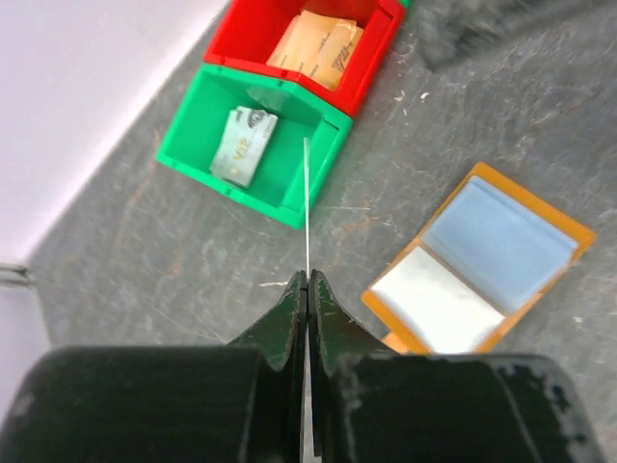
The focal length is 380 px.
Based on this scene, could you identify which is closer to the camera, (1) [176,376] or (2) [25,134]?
(1) [176,376]

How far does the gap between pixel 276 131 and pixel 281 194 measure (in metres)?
0.08

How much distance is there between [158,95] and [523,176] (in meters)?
0.52

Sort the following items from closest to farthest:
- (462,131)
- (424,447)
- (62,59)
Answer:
(424,447), (462,131), (62,59)

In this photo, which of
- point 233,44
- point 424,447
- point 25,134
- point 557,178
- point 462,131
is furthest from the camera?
point 25,134

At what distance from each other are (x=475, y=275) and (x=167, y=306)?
1.175 ft

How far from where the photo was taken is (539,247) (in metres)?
0.29

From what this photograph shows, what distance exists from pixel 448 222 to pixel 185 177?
0.35 m

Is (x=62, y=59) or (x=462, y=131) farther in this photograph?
(x=62, y=59)

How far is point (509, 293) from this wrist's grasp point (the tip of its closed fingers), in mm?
206

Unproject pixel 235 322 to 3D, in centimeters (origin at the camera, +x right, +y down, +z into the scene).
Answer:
(-8.6, 9.8, 41.3)

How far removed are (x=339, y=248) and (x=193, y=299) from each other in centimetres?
19.6

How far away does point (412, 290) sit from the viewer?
1.036 ft

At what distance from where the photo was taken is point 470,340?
0.965ft

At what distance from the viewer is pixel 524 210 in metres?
0.30

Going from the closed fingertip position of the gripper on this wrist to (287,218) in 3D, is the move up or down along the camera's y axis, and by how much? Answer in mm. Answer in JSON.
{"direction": "up", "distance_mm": 33}

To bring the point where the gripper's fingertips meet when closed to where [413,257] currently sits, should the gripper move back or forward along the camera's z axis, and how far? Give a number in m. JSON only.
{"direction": "forward", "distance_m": 0.178}

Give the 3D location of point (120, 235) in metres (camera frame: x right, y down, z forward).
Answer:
(-0.281, 0.005, 0.544)

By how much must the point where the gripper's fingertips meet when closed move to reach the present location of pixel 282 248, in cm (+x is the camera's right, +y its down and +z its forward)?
(-3.1, -0.3, 25.6)

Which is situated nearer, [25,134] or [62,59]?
[62,59]

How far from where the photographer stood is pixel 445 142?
346 mm

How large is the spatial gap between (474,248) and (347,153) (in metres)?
0.16

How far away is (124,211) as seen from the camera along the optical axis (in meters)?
0.55

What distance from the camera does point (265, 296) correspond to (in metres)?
0.40

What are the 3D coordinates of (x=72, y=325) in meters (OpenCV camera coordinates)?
(-0.356, 0.137, 0.551)

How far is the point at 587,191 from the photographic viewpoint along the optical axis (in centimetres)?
28.5

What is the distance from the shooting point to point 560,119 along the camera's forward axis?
30.5 centimetres
